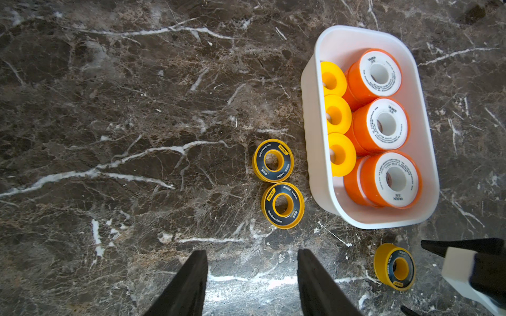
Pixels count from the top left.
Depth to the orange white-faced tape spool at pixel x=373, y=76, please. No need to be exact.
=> 28 centimetres
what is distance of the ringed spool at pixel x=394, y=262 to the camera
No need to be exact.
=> 26 centimetres
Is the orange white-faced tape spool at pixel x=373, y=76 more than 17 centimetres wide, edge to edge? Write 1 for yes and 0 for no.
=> 0
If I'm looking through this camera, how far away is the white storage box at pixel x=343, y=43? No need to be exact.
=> 26 centimetres
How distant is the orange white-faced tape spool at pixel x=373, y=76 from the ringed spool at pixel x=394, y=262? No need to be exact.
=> 27 centimetres
